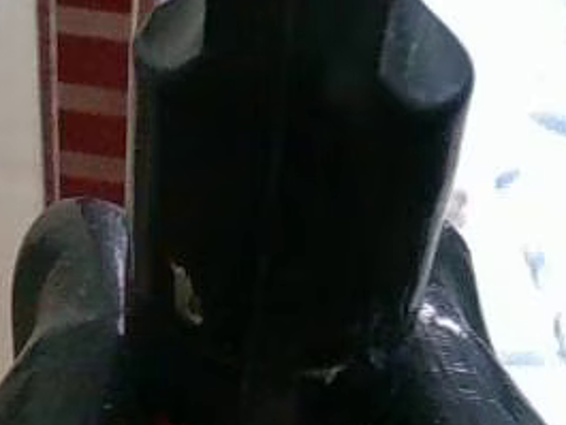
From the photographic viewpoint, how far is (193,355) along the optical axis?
66 mm

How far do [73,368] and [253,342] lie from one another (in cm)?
1.6

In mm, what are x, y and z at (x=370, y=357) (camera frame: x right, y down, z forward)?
(6, 11, 67)

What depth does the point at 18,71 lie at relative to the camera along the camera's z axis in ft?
1.758

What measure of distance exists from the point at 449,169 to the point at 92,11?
18.32 inches

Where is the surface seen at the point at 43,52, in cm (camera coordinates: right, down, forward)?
(-14.6, -9.8, 51.9)

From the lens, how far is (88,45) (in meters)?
0.510

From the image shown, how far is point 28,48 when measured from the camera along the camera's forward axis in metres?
0.525

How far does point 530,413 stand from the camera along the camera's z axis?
7.2 centimetres

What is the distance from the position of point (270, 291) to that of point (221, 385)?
1.0 cm

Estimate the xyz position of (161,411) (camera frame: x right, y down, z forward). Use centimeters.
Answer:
(-1.0, 1.6, 7.0)

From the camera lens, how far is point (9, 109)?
0.555 m

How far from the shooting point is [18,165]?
1.905 feet

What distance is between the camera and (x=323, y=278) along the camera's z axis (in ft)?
0.201

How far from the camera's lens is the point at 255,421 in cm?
6.9
